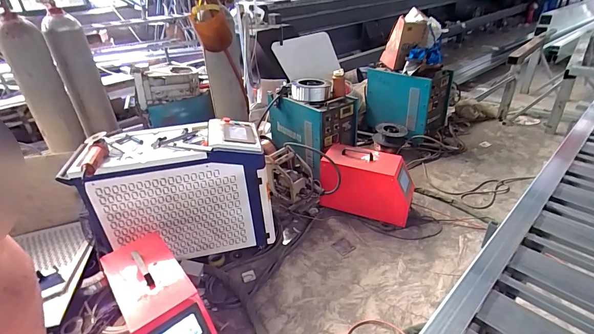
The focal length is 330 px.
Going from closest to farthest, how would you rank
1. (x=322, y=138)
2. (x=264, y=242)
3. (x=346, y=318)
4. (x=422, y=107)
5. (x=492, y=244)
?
(x=492, y=244), (x=346, y=318), (x=264, y=242), (x=322, y=138), (x=422, y=107)

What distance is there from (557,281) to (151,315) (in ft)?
4.019

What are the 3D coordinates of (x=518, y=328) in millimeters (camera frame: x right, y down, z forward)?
(384, 279, 569)

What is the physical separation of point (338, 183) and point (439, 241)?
2.217ft

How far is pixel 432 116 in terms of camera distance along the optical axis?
8.887 ft

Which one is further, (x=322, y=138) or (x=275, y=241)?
(x=322, y=138)

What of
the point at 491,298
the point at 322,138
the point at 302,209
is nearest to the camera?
the point at 491,298

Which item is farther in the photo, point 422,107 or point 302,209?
point 422,107

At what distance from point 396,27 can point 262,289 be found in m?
2.191

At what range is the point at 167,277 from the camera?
52.46 inches

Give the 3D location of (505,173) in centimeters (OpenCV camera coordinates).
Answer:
(153.2, 5.1, 241.8)

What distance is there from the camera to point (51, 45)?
6.259 feet

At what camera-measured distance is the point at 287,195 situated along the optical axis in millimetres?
2070

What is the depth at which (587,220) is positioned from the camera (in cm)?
77.4

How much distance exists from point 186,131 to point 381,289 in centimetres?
126.0

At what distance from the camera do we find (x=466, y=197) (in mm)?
2229

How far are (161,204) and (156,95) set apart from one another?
1.041 metres

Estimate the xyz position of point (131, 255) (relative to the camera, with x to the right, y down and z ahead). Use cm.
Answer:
(-70.1, 37.5, 139.4)

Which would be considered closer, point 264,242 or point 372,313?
point 372,313

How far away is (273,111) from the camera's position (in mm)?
2444

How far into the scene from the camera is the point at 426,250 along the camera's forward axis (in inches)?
72.46

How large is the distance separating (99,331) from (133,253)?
468mm

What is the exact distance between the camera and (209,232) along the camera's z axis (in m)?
1.734
